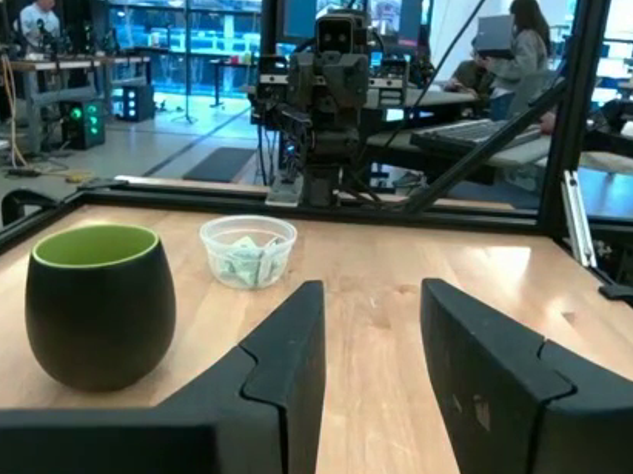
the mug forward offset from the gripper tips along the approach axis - 189 mm
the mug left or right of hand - Left
